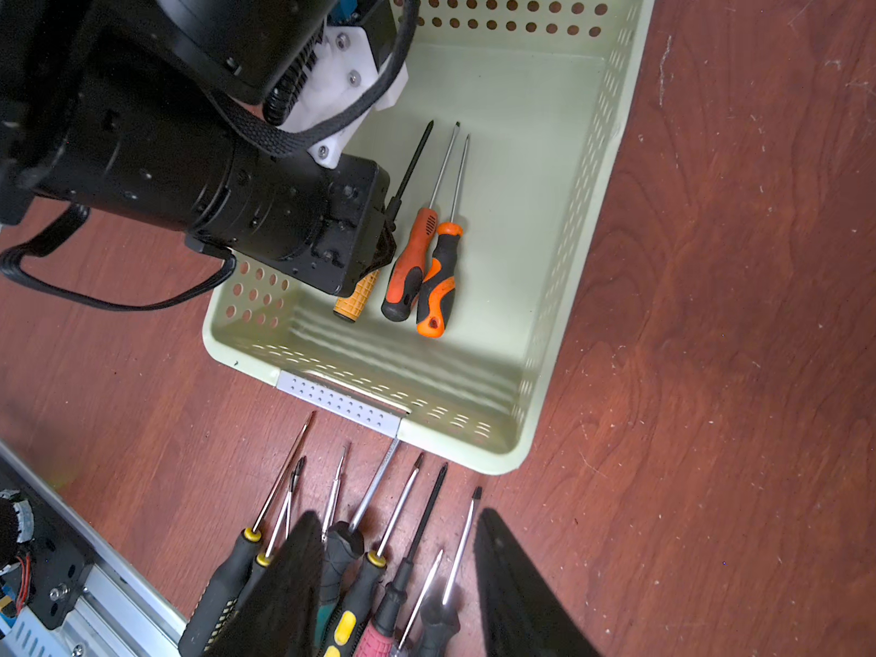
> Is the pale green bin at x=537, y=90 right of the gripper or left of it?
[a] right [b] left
a
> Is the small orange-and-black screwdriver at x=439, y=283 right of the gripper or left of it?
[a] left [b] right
b
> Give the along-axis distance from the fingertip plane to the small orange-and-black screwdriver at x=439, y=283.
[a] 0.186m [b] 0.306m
a
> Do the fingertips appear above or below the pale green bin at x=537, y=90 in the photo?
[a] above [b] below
b
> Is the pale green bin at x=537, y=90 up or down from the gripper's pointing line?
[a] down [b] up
b
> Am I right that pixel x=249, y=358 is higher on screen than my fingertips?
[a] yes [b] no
a
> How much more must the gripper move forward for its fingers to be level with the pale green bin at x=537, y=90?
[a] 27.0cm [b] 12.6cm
a
